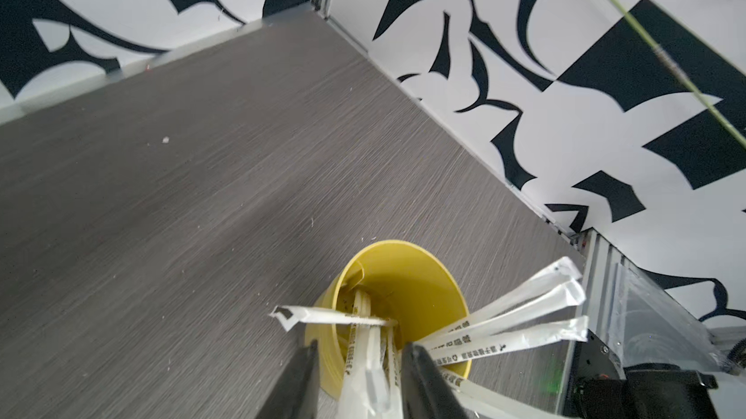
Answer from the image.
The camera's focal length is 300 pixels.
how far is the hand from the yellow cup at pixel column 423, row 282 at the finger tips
18.8 centimeters
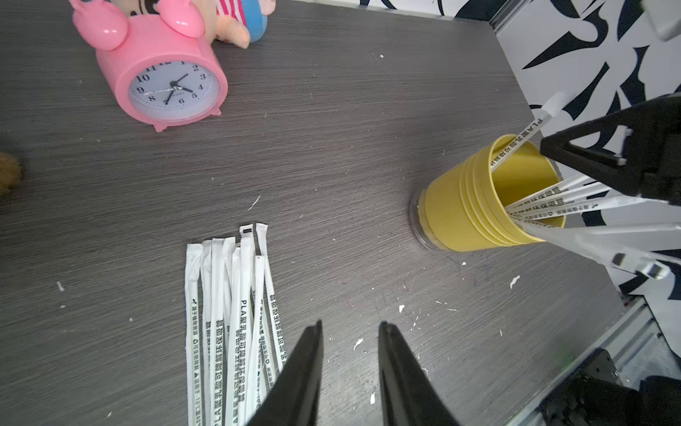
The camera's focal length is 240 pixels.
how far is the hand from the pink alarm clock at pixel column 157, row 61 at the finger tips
27.2 centimeters
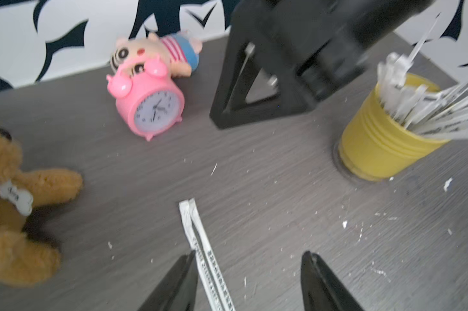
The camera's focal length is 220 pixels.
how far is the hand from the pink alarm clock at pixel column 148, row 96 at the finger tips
31.9 centimeters
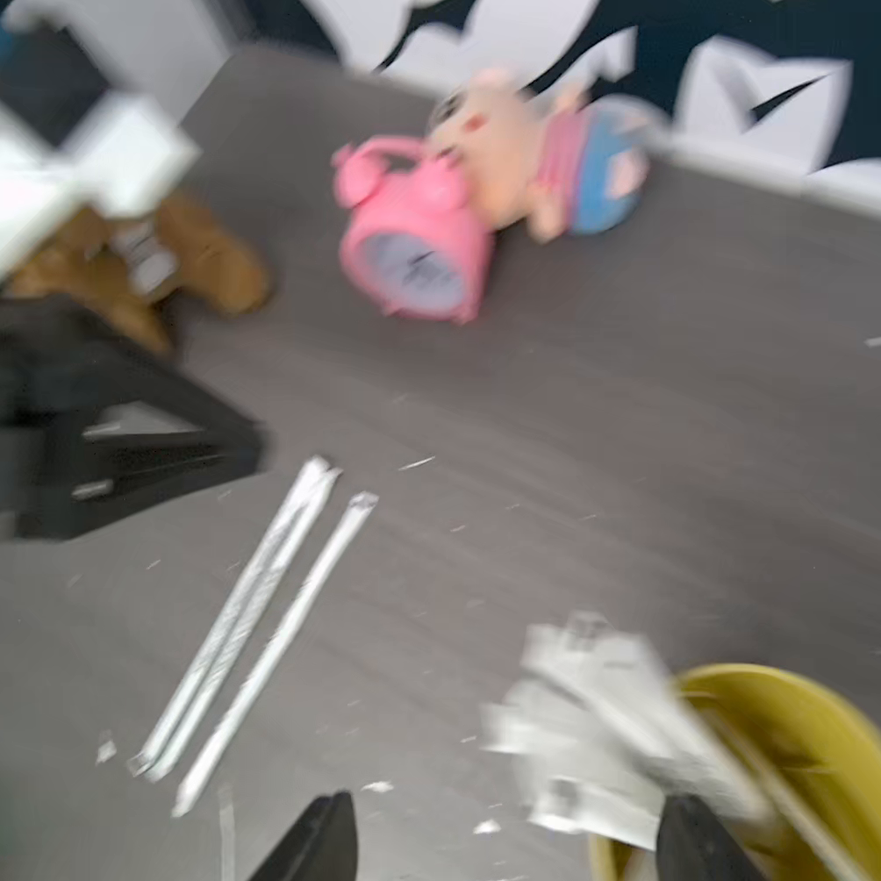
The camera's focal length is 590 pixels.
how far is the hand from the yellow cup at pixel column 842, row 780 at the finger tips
22.0 centimeters
